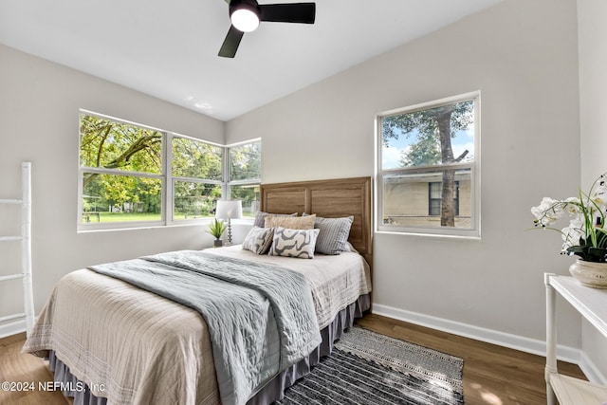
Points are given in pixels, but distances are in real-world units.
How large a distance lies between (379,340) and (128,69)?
12.1 ft

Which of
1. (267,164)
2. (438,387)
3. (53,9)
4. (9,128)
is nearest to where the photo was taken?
(438,387)

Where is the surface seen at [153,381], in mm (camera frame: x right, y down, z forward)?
(-585, 698, 1009)

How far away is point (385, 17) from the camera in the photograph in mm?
2303

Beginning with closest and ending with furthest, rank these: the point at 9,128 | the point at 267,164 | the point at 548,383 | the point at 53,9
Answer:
the point at 548,383
the point at 53,9
the point at 9,128
the point at 267,164

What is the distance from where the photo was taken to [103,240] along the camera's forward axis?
2.95m

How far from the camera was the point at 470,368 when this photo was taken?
1886mm

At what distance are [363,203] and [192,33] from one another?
7.64 ft

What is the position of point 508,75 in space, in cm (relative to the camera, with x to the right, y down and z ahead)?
(173, -107, 218)

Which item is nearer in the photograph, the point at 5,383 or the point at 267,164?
the point at 5,383

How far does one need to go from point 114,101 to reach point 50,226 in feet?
4.99

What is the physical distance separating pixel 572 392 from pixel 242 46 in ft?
11.0

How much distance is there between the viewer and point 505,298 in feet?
7.20

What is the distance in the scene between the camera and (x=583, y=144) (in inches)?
74.1

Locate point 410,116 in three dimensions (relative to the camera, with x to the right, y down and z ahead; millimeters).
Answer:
(1150, -931, 2795)

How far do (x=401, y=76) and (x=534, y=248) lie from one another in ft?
6.57

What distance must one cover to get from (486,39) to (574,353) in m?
2.62

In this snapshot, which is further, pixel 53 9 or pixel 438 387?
pixel 53 9

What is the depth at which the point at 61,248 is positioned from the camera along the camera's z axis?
266 cm

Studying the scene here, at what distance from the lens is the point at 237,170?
4.41 meters

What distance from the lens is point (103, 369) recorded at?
4.11ft

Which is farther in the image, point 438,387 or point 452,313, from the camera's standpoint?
point 452,313

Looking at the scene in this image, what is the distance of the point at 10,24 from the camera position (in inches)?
82.7
